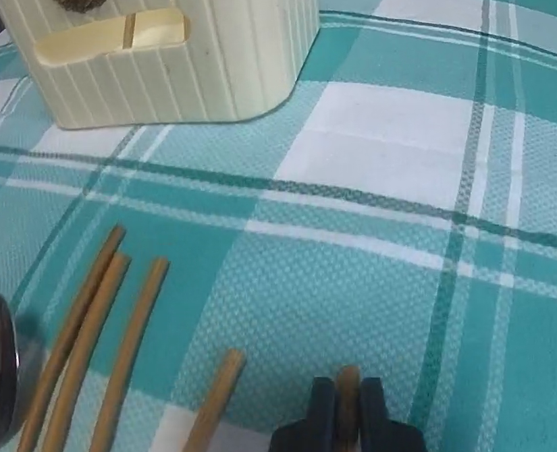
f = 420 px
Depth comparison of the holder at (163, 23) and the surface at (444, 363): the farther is the holder at (163, 23).
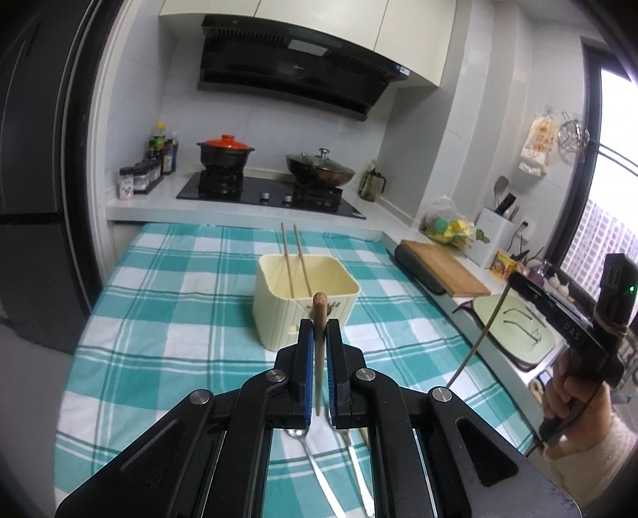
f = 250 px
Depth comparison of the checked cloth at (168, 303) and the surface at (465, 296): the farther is the surface at (465, 296).
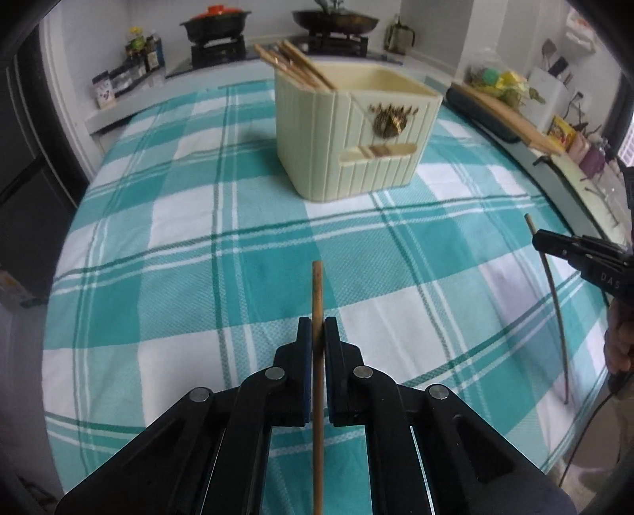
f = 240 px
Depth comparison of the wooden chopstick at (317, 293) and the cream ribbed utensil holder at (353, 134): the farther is the cream ribbed utensil holder.
